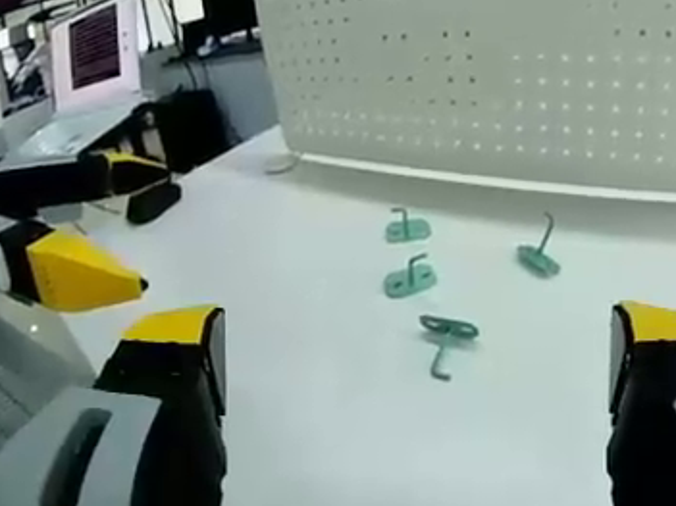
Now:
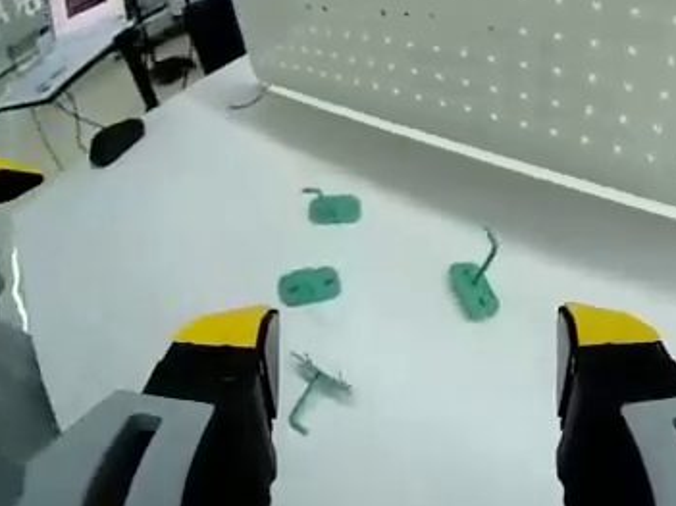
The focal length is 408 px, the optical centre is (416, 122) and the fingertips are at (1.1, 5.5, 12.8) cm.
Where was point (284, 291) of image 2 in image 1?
[389, 287]
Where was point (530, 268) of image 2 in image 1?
[572, 243]
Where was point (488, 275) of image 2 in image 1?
[546, 250]
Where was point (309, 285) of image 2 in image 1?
[409, 280]
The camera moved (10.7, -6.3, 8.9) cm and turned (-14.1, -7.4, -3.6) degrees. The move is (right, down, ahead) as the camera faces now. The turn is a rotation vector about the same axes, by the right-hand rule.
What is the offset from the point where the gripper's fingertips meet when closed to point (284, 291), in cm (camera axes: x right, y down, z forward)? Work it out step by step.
Match in image 1: (389, 287)
Lens distortion: too large to triangulate
Depth ≈ 25.7 cm
Right of the camera ≈ -9.3 cm
Down from the camera ≈ 11.9 cm
Offset = (right, down, depth) − fingertips = (-9.3, 11.9, 25.7) − (1.1, 5.5, 12.8) = (-10.4, 6.4, 12.9) cm
Between the fingers? no
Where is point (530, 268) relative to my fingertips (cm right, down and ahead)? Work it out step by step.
Match in image 1: (572, 243)
Lens distortion: large, but it mostly cancels out here
With the camera's turn undone = (572, 243) rotated by (14.1, 7.4, 3.6) degrees = (622, 154)
Disparity in y = 154 − 268 = -114 px
Pixels from centre = 154 − 122 = 32 px
Depth = (focal length × move down − pixels from centre × move ahead) ÷ disparity = (408 × (-6.3) − 32 × 8.9) ÷ (-114) = (-2570.4 − 284.8) ÷ (-114) = -2855.2 ÷ (-114) = 25.0 cm
Right of the camera ≈ 7.6 cm
Down from the camera ≈ 9.7 cm
Offset = (right, down, depth) − fingertips = (7.6, 9.7, 25.0) − (1.1, 5.5, 12.8) = (6.5, 4.2, 12.2) cm
Between the fingers? no
